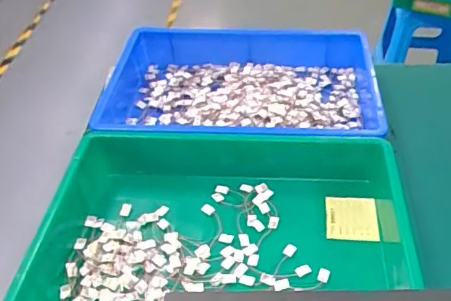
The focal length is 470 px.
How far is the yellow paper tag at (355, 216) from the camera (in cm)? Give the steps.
Opposite edges: (325, 221), (378, 221)
Actual span: about 7.2 cm
Span in the image = 378 - 325 = 53 px
Depth = focal length * actual span / span in the image = 470 * 7.2 / 53 = 63.8 cm
